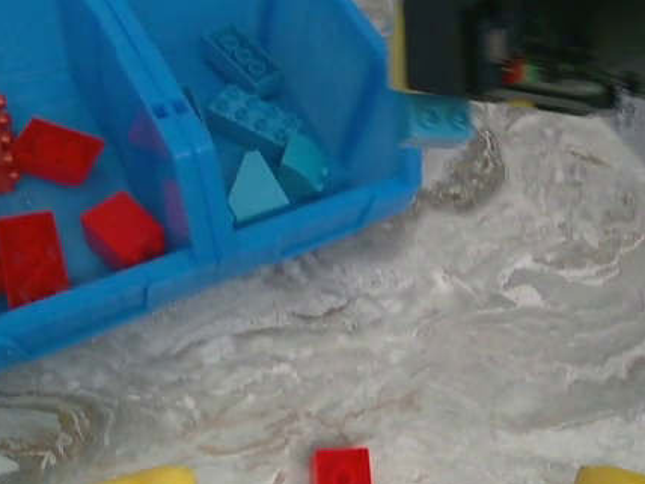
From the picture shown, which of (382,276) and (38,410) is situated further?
(382,276)

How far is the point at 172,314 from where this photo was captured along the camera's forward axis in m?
0.382

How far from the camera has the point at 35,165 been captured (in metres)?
0.397

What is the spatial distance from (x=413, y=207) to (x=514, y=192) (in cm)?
10.0

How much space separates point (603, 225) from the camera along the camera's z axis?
0.503 metres

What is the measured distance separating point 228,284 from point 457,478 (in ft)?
0.640

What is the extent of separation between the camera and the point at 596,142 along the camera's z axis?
1.837 feet

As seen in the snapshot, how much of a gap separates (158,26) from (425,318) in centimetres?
30.4

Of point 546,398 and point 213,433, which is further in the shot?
point 546,398

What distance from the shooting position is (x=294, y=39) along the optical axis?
46.8 cm

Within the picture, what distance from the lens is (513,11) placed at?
0.178 meters

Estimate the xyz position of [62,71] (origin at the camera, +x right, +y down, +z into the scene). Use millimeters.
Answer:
(-186, -122, 449)

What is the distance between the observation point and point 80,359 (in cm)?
35.6

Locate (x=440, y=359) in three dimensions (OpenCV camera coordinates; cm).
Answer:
(8.2, 8.2, 40.2)

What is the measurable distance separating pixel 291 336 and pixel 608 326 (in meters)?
0.252

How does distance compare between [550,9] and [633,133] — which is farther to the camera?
[633,133]

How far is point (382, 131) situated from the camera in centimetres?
40.9
